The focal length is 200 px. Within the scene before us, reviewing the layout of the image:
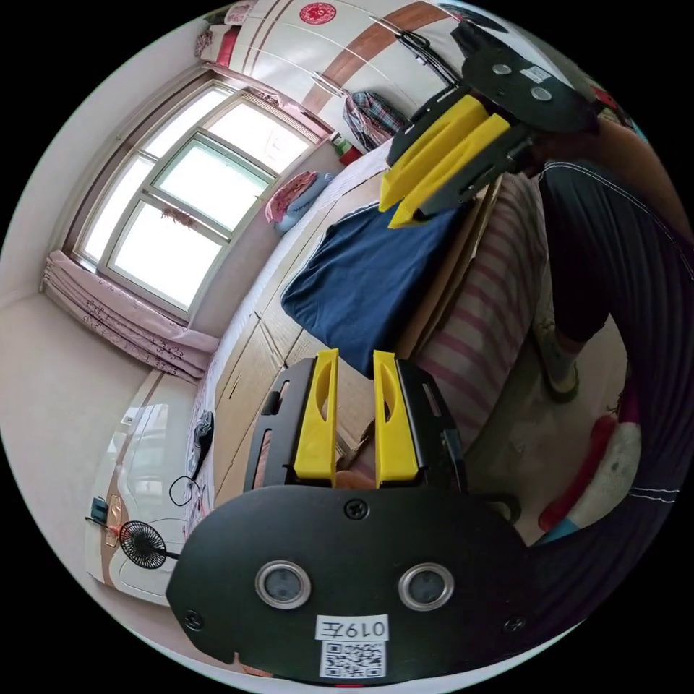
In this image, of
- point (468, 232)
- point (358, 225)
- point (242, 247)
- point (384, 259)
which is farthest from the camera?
point (242, 247)

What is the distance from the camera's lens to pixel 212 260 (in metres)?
2.477

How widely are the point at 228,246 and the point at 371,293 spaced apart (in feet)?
9.911

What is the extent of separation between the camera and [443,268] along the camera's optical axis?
288 millimetres

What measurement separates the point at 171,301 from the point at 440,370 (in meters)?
3.536

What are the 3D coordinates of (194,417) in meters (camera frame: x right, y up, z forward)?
(-1.720, -0.729, 1.795)

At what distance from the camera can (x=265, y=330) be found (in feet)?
2.948

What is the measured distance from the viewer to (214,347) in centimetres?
251.8

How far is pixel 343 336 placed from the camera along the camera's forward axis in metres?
0.365

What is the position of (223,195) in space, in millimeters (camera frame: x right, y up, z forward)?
(-1971, 2435, 2237)

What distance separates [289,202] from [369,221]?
2.249 meters

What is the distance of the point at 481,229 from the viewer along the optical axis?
0.260 meters

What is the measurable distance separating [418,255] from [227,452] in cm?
90.9

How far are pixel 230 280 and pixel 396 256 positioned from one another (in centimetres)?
296.3

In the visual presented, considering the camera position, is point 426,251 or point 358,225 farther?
point 358,225

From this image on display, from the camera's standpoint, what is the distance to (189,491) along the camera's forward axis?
41.68 inches

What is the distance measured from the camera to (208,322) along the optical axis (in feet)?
8.340

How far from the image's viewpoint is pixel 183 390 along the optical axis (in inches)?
87.69

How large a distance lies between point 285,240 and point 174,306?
76.90 inches

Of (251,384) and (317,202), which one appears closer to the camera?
(251,384)

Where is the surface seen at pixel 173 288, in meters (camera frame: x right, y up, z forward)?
(-2.661, 0.949, 2.292)

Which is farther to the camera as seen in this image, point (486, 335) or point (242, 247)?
point (242, 247)

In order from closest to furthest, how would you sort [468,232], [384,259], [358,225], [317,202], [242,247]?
[468,232], [384,259], [358,225], [317,202], [242,247]
